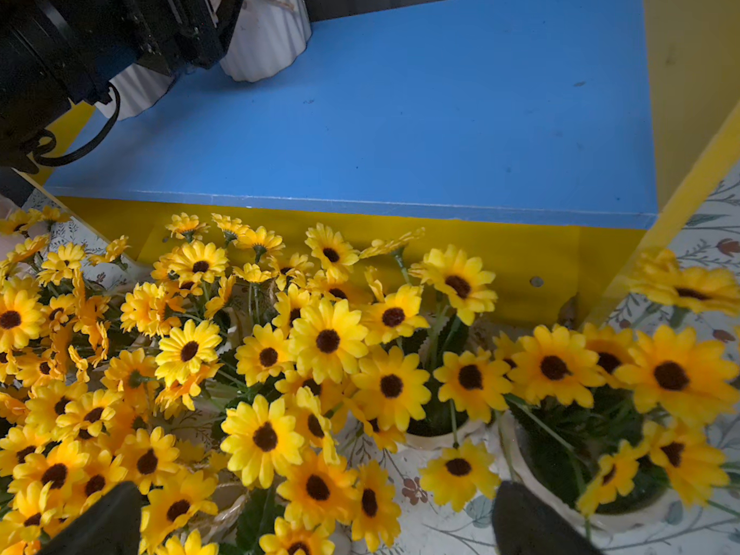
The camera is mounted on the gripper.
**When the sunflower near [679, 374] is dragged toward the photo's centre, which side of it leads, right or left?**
left

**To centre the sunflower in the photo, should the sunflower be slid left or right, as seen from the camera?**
left

